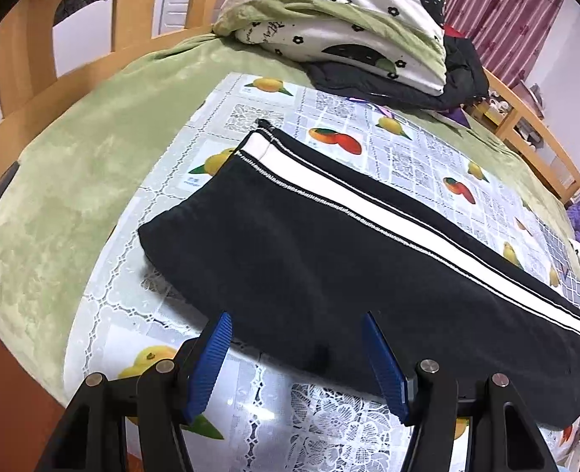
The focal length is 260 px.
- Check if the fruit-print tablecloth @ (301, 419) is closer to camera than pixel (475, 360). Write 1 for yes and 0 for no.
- 1
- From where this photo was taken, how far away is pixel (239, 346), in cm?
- 16.6 cm
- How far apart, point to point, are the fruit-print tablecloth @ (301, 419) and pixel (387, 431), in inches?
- 2.9 in
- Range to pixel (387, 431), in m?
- 0.148 m
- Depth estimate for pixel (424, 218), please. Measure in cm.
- 28.5 cm
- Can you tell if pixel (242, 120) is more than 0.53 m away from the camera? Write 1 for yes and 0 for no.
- 0
